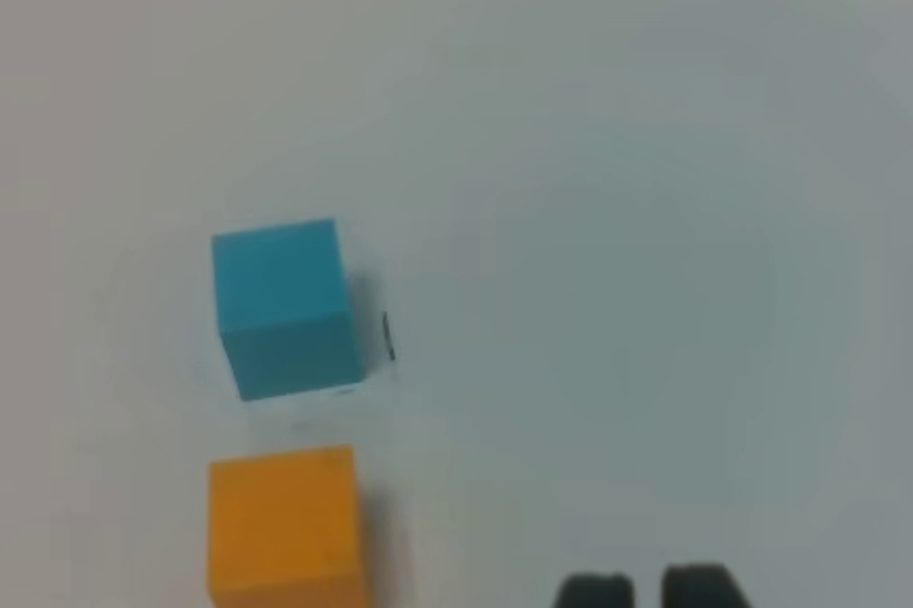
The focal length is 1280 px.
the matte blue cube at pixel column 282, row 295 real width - 4.0 cm.
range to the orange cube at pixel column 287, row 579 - 34.9 cm.
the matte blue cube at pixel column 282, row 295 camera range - 40.4 cm.
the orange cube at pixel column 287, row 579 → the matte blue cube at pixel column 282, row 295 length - 9.7 cm.
